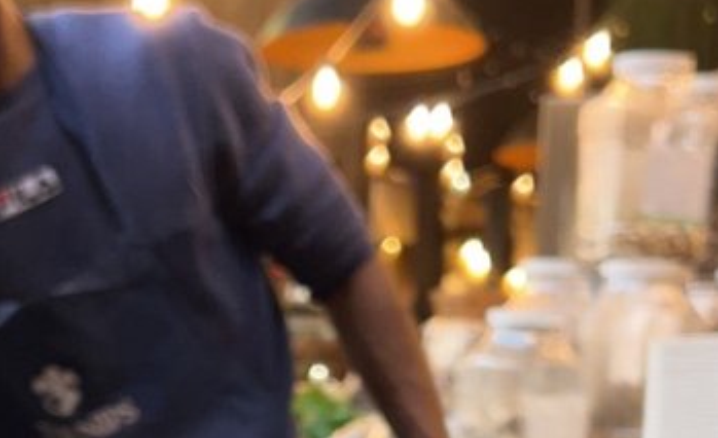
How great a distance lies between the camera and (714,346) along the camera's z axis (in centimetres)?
145

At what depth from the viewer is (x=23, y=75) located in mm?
1076

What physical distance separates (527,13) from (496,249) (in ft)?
4.90

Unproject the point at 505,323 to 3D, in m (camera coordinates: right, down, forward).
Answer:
(0.17, 0.12, 1.58)

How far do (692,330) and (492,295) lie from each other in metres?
1.46

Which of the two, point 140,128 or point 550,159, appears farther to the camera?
point 550,159

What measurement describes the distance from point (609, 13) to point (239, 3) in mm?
1459

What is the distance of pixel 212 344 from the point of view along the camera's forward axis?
1.09 meters

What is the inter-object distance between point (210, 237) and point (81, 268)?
108mm

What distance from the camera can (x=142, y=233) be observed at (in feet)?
3.49

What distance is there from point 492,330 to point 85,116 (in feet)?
2.29

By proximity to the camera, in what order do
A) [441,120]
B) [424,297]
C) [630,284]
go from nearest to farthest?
[630,284] < [441,120] < [424,297]

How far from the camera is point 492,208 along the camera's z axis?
22.7ft

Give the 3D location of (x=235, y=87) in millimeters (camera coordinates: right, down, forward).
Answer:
(-101, -108, 1124)

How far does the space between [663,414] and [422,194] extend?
517 centimetres

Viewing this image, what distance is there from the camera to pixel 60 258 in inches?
41.7

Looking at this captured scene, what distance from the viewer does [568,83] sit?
4.54 m

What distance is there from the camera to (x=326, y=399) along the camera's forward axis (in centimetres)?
233

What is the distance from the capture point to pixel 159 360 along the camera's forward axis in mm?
1068

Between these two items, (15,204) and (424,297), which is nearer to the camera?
(15,204)

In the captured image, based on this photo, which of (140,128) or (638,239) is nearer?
(140,128)

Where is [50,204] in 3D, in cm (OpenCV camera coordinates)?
(-24, -1, 106)

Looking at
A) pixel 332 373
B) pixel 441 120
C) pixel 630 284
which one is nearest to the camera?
pixel 630 284
